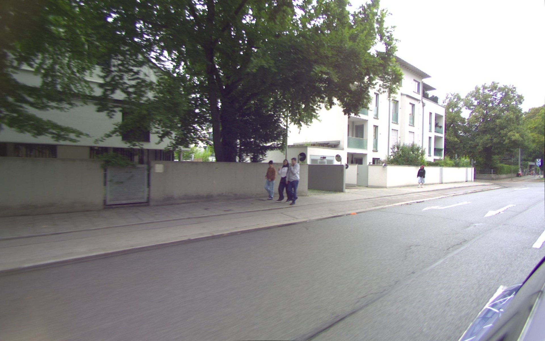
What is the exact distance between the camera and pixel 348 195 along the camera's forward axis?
14.5m

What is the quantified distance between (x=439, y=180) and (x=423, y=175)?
652cm

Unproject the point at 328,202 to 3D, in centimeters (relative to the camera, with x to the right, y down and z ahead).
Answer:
(248, 141, 1170)

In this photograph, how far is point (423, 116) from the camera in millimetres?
32386

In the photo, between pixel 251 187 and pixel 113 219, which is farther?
pixel 251 187

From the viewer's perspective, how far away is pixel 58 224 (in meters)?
6.42

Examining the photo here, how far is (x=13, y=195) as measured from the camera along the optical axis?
23.5ft

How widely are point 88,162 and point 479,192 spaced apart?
22024 mm

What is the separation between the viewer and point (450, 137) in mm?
42665

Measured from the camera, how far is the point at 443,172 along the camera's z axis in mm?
27583

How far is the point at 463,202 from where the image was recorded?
13.0 m

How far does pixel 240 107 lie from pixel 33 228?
789cm

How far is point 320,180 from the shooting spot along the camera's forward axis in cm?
1785

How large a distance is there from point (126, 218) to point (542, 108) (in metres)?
70.3

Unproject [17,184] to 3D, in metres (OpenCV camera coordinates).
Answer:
(-6.41, 0.42, 7.17)

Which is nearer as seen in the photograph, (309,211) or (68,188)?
(68,188)

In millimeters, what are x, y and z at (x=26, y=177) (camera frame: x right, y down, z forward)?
(-6267, 243, 7292)

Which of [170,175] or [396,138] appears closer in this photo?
[170,175]

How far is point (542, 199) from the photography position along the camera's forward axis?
14633 millimetres

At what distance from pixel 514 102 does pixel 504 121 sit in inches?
137

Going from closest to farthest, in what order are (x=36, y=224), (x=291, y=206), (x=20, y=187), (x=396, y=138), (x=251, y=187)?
(x=36, y=224)
(x=20, y=187)
(x=291, y=206)
(x=251, y=187)
(x=396, y=138)

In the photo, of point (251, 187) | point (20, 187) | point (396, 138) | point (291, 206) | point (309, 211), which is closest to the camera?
point (20, 187)

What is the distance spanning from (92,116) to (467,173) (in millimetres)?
36974
